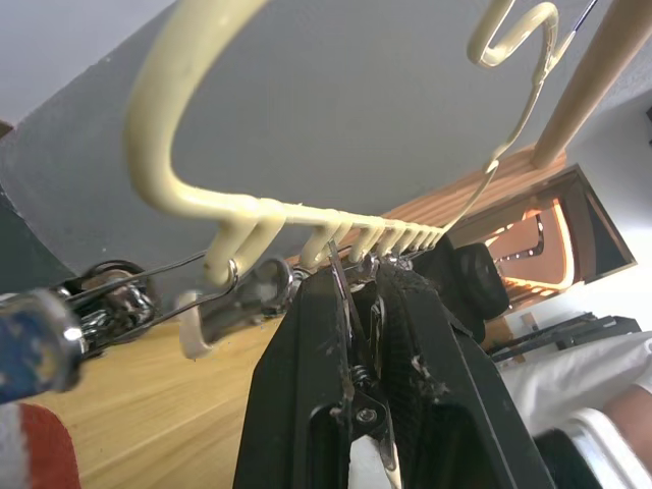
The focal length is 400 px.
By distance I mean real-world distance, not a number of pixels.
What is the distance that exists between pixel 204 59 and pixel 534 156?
1.527 feet

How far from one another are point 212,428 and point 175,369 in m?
0.07

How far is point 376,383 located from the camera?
0.257 feet

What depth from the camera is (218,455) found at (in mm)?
377

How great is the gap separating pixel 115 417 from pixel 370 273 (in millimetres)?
303

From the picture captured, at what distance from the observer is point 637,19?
22.9cm

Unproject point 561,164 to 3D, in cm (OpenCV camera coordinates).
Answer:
(26.5, -8.3, 43.9)

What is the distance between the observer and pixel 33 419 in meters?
0.25

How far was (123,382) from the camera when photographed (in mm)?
320

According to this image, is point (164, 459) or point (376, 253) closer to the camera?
point (376, 253)

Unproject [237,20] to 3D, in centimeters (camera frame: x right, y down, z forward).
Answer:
(-1.6, -4.1, 7.4)

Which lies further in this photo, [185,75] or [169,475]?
[169,475]

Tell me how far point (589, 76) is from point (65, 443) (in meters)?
0.45

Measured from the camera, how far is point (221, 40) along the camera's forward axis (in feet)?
0.24

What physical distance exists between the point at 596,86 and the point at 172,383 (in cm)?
42.8

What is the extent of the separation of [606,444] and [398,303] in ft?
0.50

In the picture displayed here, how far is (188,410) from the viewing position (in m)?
0.37

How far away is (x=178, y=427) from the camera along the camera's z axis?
35.0cm

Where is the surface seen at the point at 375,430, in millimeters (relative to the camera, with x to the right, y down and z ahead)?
(10, 35, 73)

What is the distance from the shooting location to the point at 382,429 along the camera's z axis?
0.07m

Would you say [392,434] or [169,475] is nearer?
[392,434]

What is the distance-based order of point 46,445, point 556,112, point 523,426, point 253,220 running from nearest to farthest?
1. point 523,426
2. point 253,220
3. point 46,445
4. point 556,112

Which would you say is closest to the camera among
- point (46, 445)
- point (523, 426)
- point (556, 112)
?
point (523, 426)
